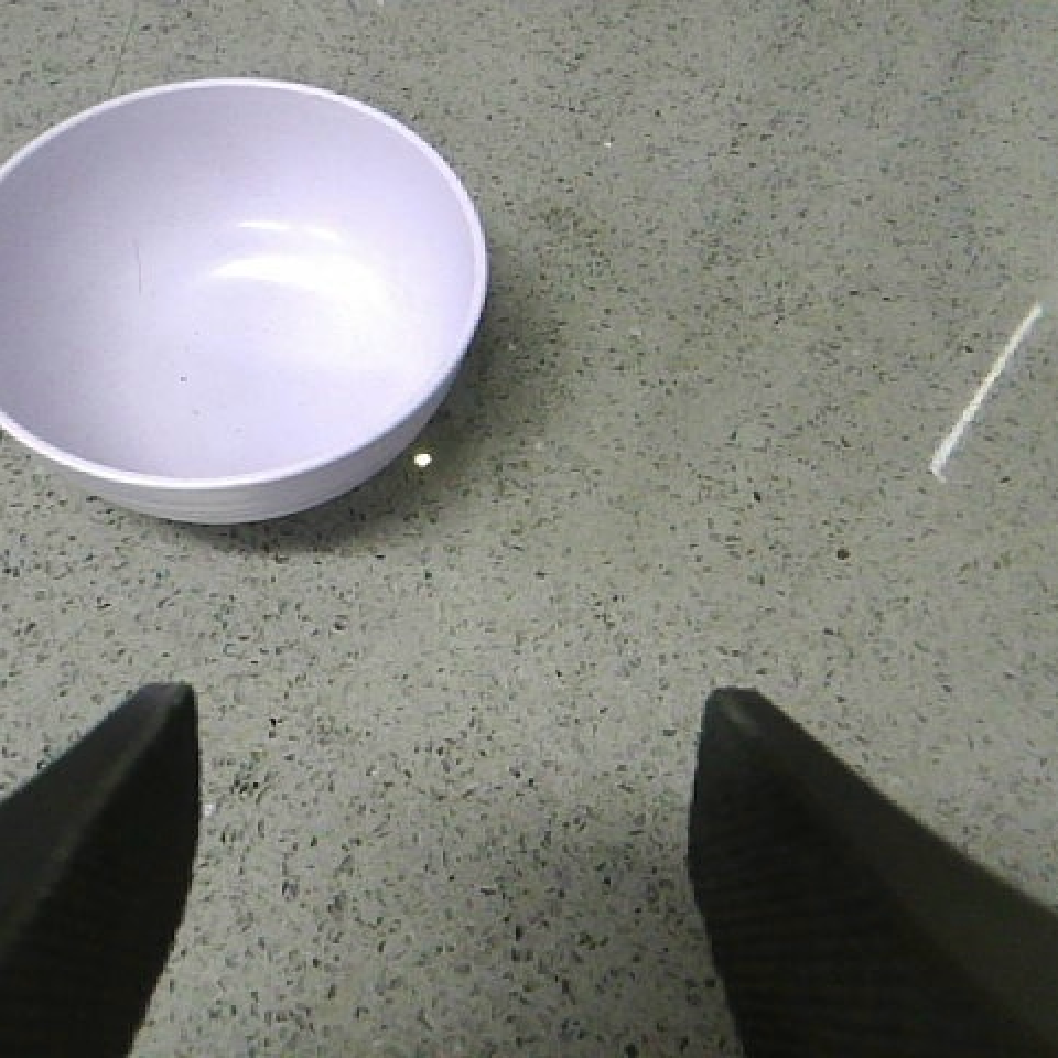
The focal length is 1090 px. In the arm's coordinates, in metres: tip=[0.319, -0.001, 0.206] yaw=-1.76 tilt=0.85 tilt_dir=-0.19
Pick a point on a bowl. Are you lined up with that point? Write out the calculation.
Bowl: pixel (214, 292)
Going straight down, the gripper lands at: (438, 924)
Error right in the image ≈ -0.069 m
Error up in the image ≈ 0.173 m
Image right, in the arm's axes = (cos(yaw), sin(yaw)) = (cos(-1.76), sin(-1.76)) = (-0.188, -0.982)
Image up, in the arm's axes = (-sin(yaw), cos(yaw)) = (0.982, -0.188)
Move = error right × image right + error up × image up = -0.069 × (-0.188, -0.982) + 0.173 × (0.982, -0.188) = (0.183, 0.035) m
Goal = tip + move = (0.319, -0.001) + (0.183, 0.035) = (0.502, 0.034) m
Distance to move = √(0.183² + 0.035²) = 0.186 m
Lined up (within 0.02 m)? 0.186 ≥ 0.02, so no
